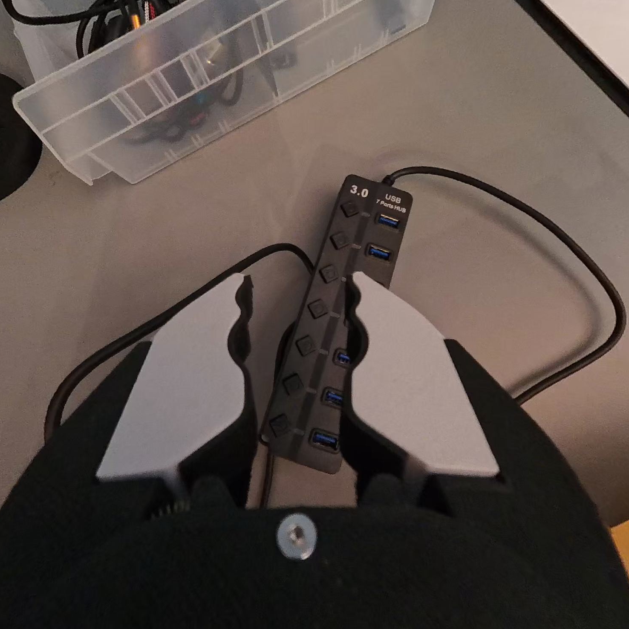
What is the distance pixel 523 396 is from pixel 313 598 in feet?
0.65

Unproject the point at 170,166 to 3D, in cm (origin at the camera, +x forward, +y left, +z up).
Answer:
(26.2, 11.5, 11.8)

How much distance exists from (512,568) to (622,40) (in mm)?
348

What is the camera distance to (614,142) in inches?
9.07

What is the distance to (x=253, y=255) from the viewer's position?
0.24 meters

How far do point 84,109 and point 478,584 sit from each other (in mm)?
253

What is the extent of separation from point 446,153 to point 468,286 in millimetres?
97

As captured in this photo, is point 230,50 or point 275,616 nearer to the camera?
point 275,616

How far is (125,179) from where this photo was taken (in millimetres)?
251

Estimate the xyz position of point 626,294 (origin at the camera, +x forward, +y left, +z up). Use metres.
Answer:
(0.214, -0.188, 0.013)

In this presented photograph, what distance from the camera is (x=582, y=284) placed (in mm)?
218

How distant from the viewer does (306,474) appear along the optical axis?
21.6 centimetres

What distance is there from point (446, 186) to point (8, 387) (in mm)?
344

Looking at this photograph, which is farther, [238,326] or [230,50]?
[230,50]

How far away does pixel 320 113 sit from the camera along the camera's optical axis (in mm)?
256

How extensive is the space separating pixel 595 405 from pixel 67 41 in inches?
19.46

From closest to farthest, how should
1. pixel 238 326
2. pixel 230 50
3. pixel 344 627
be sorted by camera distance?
pixel 344 627 < pixel 238 326 < pixel 230 50

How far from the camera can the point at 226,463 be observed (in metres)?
0.07

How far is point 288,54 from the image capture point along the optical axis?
0.22m

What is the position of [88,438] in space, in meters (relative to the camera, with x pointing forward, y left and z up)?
(0.068, 0.045, -0.024)

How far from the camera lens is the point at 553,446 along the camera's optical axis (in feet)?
0.23

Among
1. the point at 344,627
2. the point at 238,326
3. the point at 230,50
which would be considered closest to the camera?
the point at 344,627
